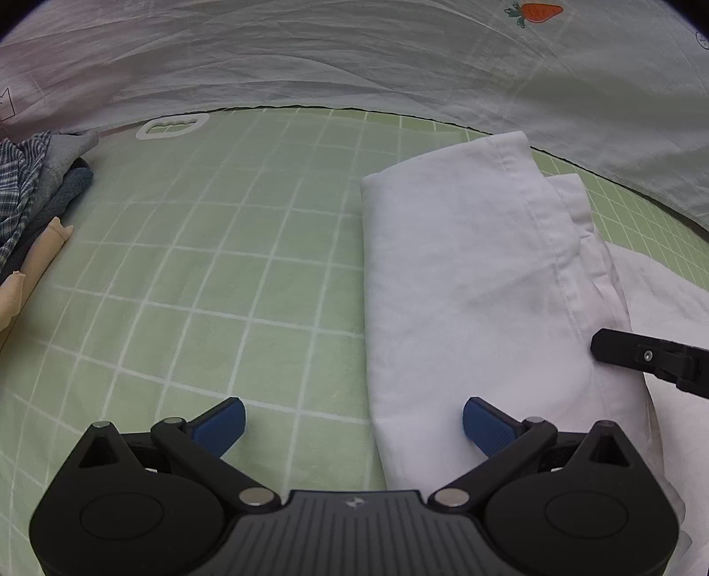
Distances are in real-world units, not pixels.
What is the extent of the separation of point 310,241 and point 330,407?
110mm

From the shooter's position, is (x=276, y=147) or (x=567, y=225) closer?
(x=567, y=225)

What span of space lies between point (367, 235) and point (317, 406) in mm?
101

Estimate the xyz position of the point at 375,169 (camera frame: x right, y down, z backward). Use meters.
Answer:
(0.019, -0.133, -0.257)

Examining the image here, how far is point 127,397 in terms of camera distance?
0.155 m

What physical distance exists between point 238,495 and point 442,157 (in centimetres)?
20.9

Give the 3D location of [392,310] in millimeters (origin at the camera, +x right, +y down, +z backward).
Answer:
(20, -9, -168)

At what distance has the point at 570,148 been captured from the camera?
1.027 feet

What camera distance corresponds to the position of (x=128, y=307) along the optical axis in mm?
181

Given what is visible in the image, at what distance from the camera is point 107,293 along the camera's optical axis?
18.4 centimetres

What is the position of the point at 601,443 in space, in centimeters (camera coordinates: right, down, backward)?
(7.4, 3.5, -7.4)

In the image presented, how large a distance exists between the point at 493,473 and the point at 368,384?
9.8 cm

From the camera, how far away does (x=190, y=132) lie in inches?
11.02

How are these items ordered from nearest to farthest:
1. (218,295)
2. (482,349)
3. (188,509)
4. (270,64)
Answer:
(188,509) → (482,349) → (218,295) → (270,64)

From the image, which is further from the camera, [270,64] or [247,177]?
[270,64]

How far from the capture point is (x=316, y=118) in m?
0.298

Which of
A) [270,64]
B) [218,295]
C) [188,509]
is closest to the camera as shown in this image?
[188,509]

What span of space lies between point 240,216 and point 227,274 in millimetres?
53

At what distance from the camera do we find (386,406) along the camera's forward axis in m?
0.153

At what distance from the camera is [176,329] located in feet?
0.580

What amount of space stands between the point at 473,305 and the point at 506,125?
12.09 inches

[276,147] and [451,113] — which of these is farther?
[451,113]

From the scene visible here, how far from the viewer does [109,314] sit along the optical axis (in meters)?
0.177
